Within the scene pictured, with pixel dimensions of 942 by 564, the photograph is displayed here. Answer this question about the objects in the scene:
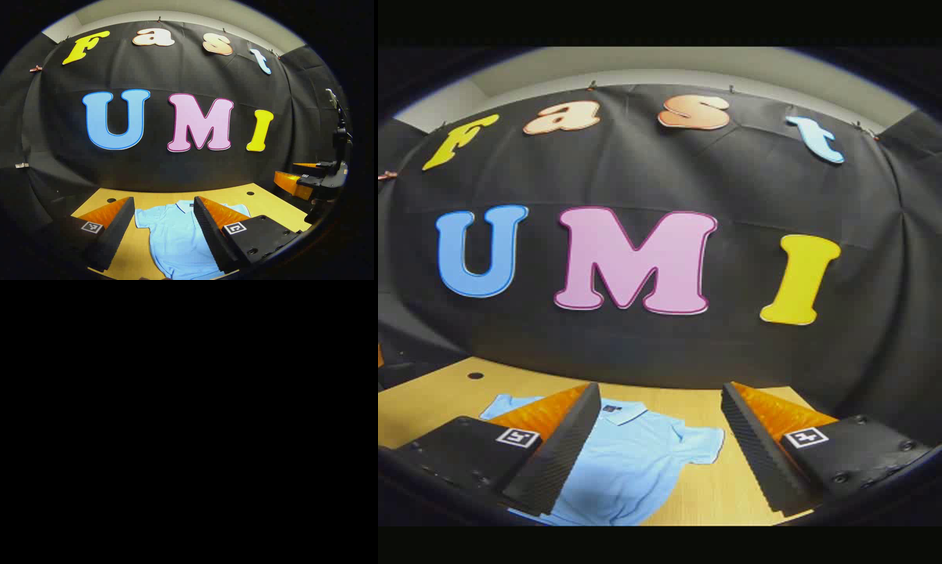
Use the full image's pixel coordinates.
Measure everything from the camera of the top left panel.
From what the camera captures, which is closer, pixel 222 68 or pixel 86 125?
pixel 86 125

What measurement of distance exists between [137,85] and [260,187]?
3.358ft

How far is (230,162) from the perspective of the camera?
0.697 metres

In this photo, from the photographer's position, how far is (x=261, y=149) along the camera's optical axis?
28.86 inches

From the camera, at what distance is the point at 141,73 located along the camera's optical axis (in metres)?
0.490

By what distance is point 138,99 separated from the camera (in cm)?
49.9

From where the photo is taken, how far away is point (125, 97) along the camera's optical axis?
47.8 cm

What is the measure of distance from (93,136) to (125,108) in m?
0.210

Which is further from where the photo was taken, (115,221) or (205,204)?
(205,204)

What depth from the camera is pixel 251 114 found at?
0.679m

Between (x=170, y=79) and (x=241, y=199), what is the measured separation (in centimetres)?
81.6

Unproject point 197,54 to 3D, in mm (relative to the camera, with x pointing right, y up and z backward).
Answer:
(87, 566, -569)

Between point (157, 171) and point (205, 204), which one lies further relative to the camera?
point (157, 171)

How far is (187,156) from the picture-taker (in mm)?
620

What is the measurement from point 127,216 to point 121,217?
0.019 metres

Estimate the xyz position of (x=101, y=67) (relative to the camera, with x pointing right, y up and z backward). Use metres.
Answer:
(-0.403, 0.425, -0.413)

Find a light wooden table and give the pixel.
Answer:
[267,202]

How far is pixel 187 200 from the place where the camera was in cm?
60.1
